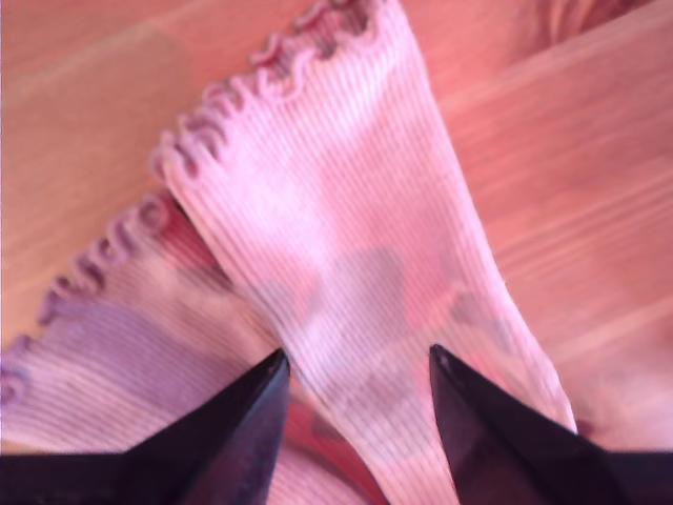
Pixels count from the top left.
Q: How much distance lies between the point at (161, 139) and the point at (555, 377), point to point, in millimeters? Number only.
A: 140
Q: Identify whichever of the point at (161, 139) and the point at (603, 186) lies farther from the camera.
A: point at (603, 186)
Q: From where the camera stands, is the point at (555, 377) or the point at (56, 67) closer?
A: point at (56, 67)
Q: From where this photo was taken, how far away is the point at (353, 254), in millimeters? Number only.
A: 132
Q: Let me know the depth of the point at (389, 87). (in millimeters) Number only.
A: 120
Q: From where this photo was taken, how far away is the point at (116, 164), in millimeters? Number only.
A: 123
Q: Let me check the distance from the point at (116, 164) to the point at (56, 67). (in millimeters) Number only.
A: 25
Q: how far is it the point at (353, 254) to the point at (603, 186)
(in millimeters) Number only.
A: 78
